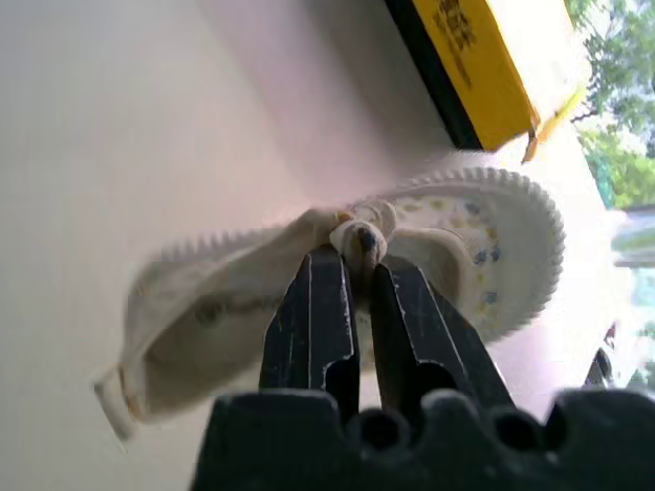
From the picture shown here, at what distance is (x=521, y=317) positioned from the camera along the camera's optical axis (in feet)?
0.529

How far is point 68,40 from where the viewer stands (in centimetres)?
20.6

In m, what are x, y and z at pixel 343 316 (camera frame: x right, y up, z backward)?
(0.003, -0.012, -0.070)

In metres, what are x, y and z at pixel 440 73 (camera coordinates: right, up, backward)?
(0.095, 0.145, -0.347)

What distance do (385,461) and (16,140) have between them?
213 millimetres

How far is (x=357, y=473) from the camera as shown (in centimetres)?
5.0

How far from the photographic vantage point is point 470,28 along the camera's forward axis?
1.023 ft

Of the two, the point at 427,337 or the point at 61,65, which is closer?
the point at 427,337

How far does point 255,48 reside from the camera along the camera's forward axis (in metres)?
0.274

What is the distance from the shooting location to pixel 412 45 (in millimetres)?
349

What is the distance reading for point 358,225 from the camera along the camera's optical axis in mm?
100

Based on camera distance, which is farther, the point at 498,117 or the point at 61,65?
the point at 498,117

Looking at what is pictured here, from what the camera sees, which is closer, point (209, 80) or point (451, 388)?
point (451, 388)

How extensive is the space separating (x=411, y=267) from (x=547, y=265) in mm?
98

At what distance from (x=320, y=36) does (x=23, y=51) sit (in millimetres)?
193

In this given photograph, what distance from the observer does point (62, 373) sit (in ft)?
0.592

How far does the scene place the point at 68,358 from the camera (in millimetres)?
182

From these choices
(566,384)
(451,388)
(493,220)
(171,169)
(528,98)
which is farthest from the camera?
(566,384)

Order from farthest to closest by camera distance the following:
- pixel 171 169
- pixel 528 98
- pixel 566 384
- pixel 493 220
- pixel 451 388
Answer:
pixel 566 384 → pixel 528 98 → pixel 171 169 → pixel 493 220 → pixel 451 388

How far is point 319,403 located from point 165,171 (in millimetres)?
197

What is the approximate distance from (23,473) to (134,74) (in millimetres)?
197

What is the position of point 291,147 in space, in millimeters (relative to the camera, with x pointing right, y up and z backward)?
(-24, 66, -279)

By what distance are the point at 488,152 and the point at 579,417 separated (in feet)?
1.156
